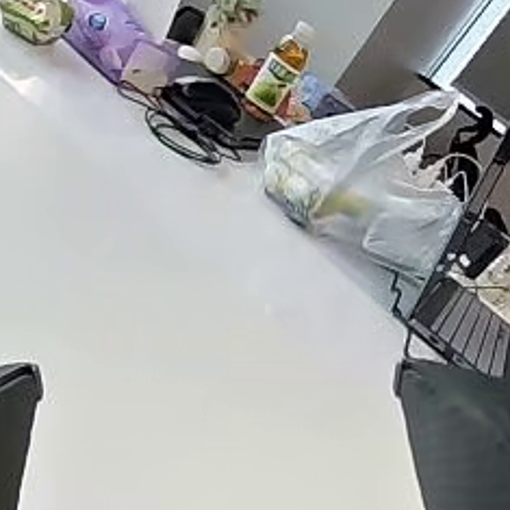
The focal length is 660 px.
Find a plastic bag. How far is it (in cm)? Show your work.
Position in the image: (339, 174)
Opposite edges: (265, 188), (443, 185)
Size in the image = √((443 − 265)² + (188 − 185)²) = 178 px
Actual size ≈ 20.7 cm
Depth = focal length × actual size ÷ size in the image = 660 × 20.7 ÷ 178 = 76.8 cm
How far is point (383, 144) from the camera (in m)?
0.716
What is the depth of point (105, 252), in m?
0.454
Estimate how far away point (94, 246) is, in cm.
45.1
